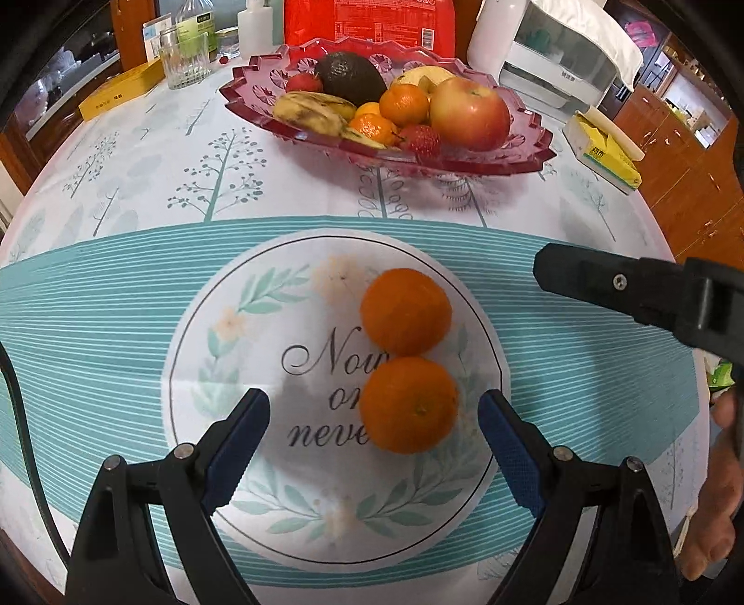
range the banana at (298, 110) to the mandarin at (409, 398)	16.1 centimeters
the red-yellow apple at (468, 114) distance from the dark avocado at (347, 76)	12.1 centimeters
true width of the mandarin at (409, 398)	4.4 centimeters
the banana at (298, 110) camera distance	12.8 centimeters
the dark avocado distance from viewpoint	19.3 centimeters
